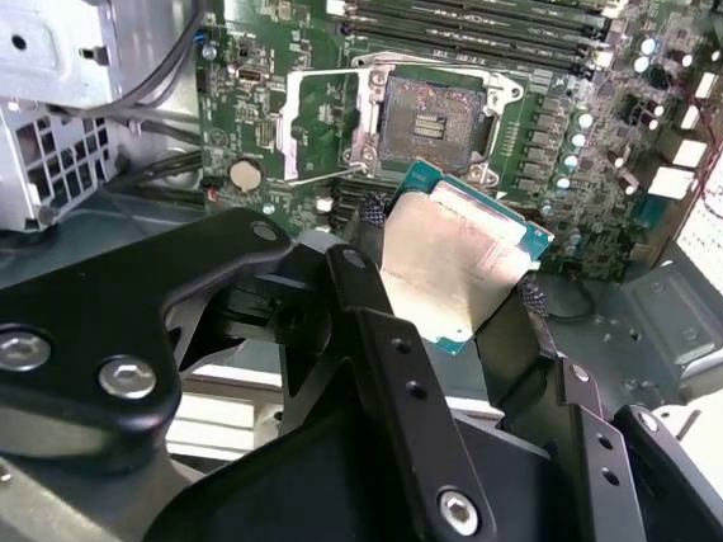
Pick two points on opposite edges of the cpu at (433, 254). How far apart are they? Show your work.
Physical size ≈ 4.2 cm
Endpoints: (383, 225), (507, 296)
Size in the image = sqrt((507 - 383)^2 + (296 - 225)^2) = 143 px
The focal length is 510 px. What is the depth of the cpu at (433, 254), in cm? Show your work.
Distance from the camera = focal length * physical size / size in the image = 510 * 4.2 / 143 = 15.0 cm
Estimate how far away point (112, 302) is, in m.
0.07
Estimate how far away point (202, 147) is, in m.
0.32
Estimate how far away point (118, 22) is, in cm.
29.6
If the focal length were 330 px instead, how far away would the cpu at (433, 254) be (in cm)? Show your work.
Distance from the camera = focal length * physical size / size in the image = 330 * 4.2 / 143 = 9.7 cm
